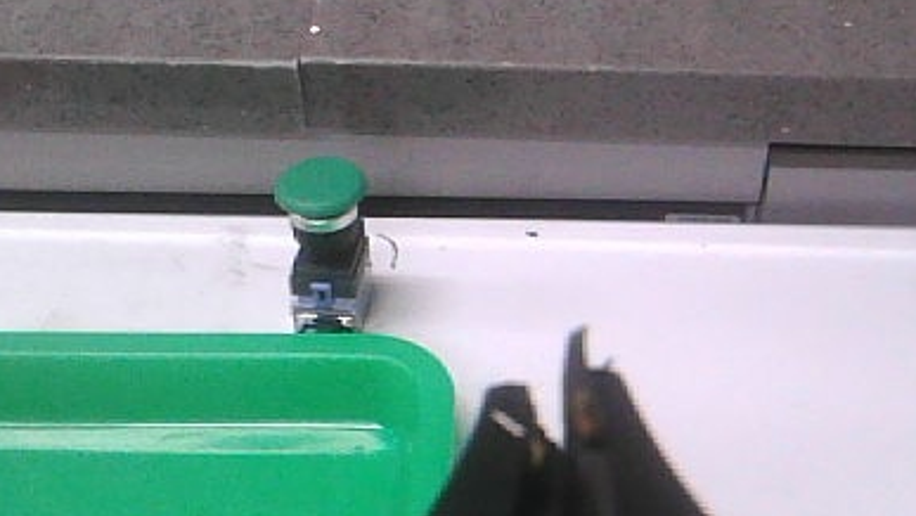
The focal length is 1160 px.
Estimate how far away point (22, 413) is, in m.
0.47
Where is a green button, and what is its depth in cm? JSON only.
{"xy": [320, 188], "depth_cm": 48.7}
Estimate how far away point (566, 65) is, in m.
0.54
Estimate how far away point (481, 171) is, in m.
0.58
